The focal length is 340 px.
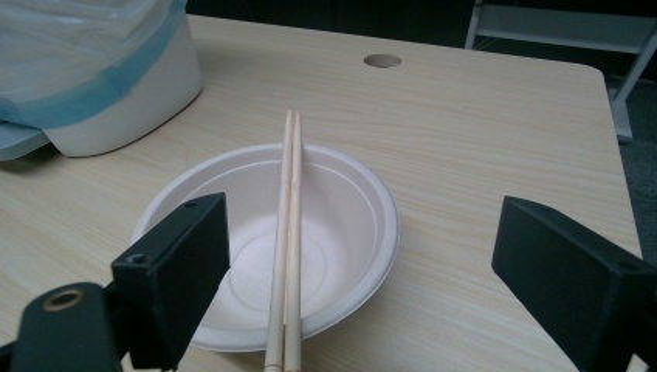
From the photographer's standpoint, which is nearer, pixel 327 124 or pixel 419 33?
pixel 327 124

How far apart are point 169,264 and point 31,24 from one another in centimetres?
21.9

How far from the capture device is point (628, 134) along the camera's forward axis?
138.2cm

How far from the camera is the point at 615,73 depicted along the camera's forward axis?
1.74 meters

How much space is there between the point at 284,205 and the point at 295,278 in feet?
0.14

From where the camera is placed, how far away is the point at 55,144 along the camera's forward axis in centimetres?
28.8

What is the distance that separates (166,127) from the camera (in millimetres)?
328

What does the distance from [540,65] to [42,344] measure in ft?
1.64

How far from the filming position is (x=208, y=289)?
84 millimetres

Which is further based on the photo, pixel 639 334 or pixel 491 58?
pixel 491 58

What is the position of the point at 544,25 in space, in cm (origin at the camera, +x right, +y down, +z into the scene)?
(103.3, -76.4, 159.3)

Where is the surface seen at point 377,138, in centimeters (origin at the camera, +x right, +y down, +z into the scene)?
(4.4, -4.2, 30.0)

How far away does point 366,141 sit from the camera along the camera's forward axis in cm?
29.8

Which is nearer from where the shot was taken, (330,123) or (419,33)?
(330,123)

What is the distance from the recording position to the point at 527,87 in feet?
1.20

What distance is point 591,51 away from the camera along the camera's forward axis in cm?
172.4

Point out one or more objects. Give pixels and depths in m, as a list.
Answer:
- bowl [341,192]: 0.206 m

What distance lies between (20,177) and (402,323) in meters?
0.32
